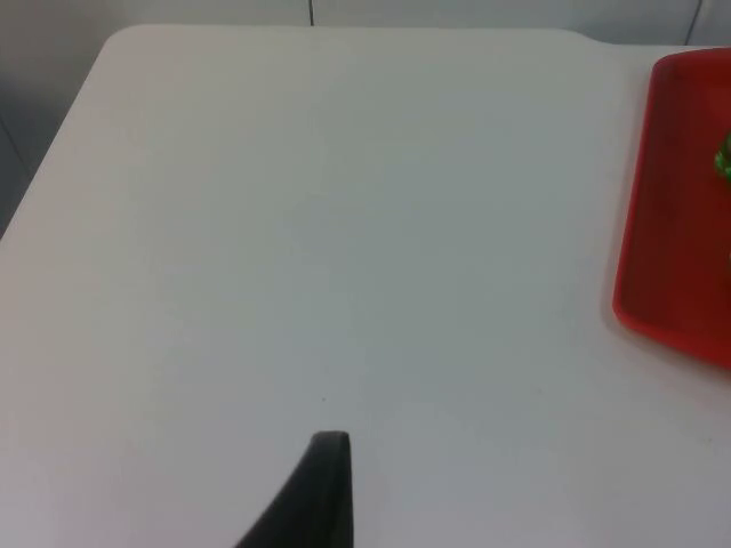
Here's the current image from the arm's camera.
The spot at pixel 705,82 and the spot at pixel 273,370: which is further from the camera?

The spot at pixel 705,82.

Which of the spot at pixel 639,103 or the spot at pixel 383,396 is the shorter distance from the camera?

The spot at pixel 383,396.

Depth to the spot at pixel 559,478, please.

16.2 in.

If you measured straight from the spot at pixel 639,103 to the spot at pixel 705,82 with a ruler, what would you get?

2.9 in.

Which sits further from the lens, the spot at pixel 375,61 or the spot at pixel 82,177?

The spot at pixel 375,61.

